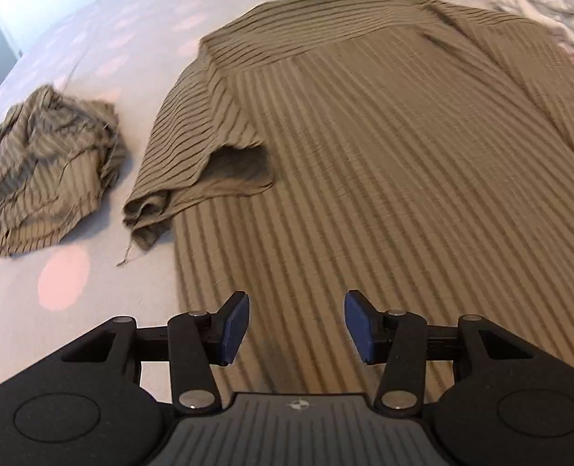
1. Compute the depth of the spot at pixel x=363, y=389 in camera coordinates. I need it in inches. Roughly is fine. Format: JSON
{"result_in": 8}
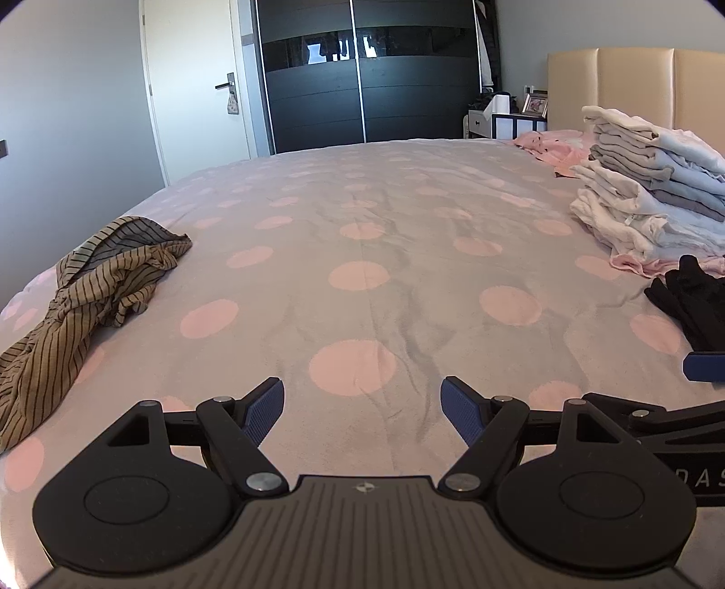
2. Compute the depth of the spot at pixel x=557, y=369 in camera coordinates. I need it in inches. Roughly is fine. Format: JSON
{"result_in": 10}
